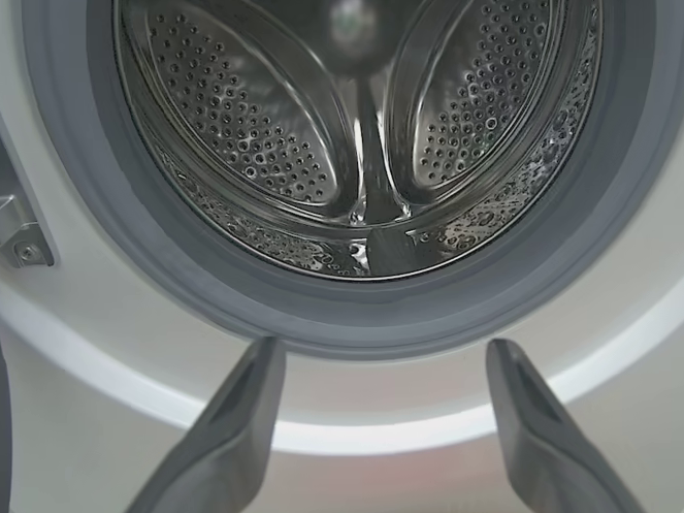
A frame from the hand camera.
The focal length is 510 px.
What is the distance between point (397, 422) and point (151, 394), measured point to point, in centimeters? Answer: Roughly 17.2cm.
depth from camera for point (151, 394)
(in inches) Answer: Close to 13.4in.
